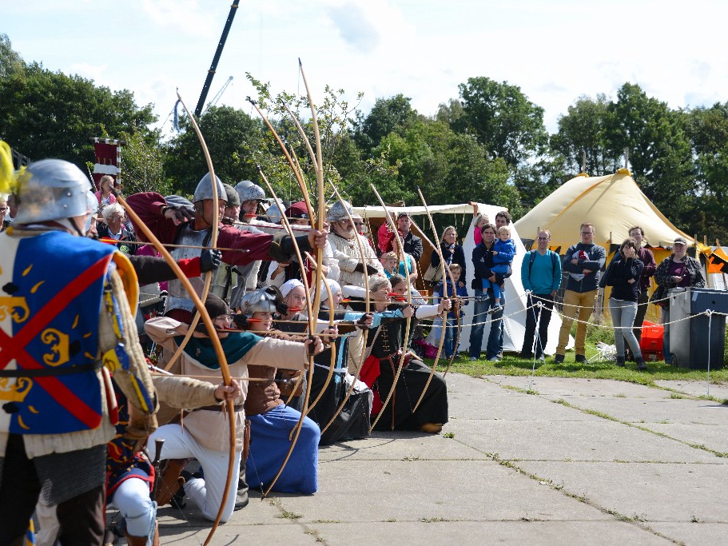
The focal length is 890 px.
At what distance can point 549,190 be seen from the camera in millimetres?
49661

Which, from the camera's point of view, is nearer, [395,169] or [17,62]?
[395,169]

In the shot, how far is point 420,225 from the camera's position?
16.0m

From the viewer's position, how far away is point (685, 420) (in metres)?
7.60

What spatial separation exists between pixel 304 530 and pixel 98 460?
1653 millimetres

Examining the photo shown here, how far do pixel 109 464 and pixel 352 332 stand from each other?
98.8 inches

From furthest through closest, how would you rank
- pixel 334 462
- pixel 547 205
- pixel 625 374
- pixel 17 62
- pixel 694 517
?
pixel 17 62, pixel 547 205, pixel 625 374, pixel 334 462, pixel 694 517

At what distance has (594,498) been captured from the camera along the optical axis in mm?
5032

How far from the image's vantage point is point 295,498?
487cm

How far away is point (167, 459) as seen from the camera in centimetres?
440

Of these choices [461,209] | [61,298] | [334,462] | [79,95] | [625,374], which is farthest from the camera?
[79,95]

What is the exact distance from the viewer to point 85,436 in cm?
275

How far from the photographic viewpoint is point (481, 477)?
545 cm

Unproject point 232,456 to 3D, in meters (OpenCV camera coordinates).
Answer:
(-0.50, 0.70, 3.42)

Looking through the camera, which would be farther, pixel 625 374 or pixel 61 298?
pixel 625 374

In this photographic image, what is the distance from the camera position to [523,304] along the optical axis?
38.7 feet

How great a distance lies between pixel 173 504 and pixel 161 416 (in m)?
0.55

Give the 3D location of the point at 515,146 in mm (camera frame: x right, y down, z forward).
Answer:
(9125, -7589, 53403)

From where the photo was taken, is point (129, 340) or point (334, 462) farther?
point (334, 462)

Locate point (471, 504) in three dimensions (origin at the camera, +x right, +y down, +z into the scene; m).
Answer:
(0.58, 1.26, 4.85)

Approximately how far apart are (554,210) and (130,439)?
53.6 feet

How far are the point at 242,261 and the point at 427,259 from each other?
29.5ft

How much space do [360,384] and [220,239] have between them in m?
2.08
